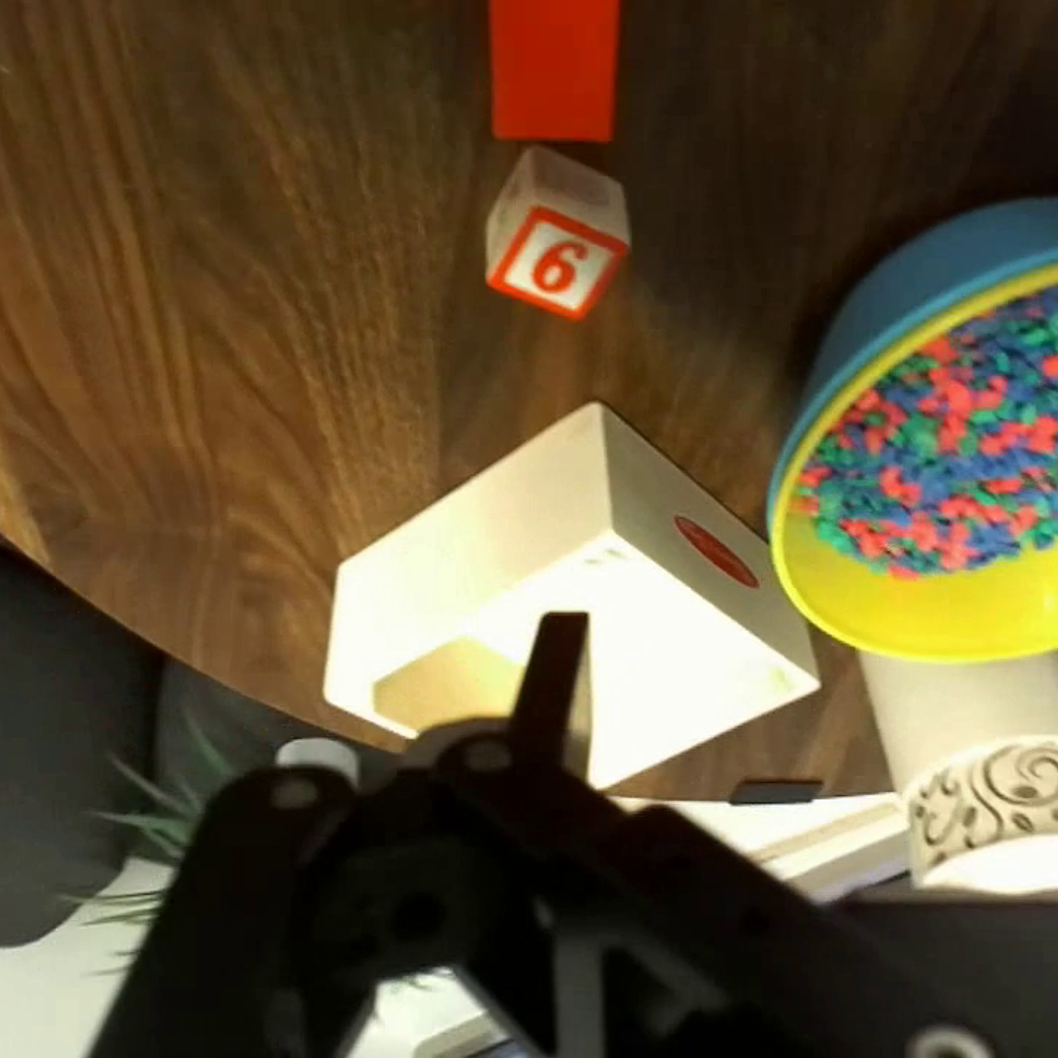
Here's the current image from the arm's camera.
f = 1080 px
Q: With col = int(2 * x / width), which index would the yellow bowl seen at column 1055, row 597 get, column 1 or column 0?
A: column 1
Q: Measured horizontally, which side edge of the photo is a longer distance from the yellow bowl seen at column 1055, row 597: left or right?
A: left
